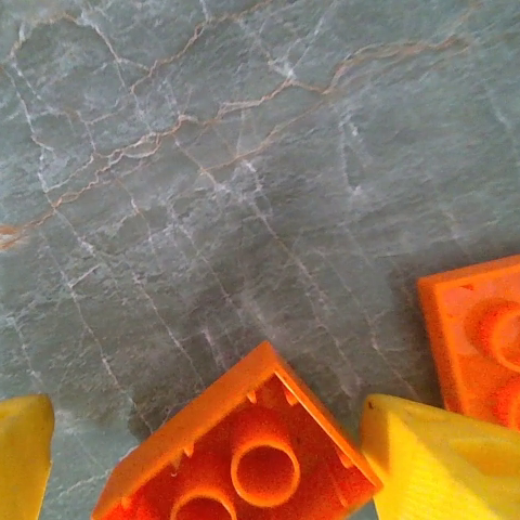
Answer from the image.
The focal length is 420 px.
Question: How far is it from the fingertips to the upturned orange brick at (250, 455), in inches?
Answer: roughly 0.5 inches

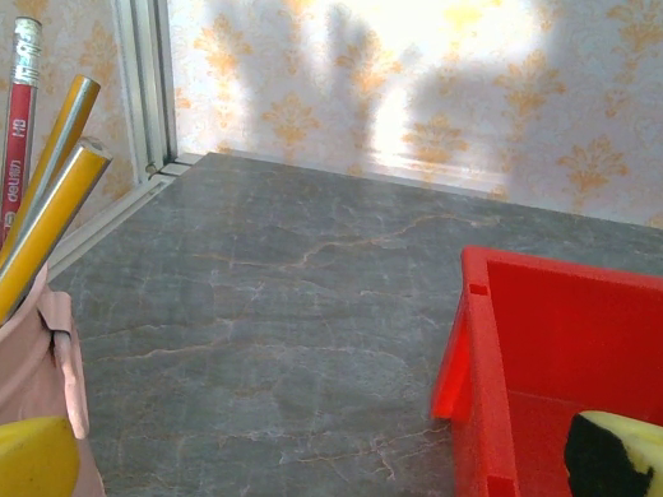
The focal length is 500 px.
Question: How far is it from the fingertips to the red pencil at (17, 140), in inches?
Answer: roughly 4.9 inches

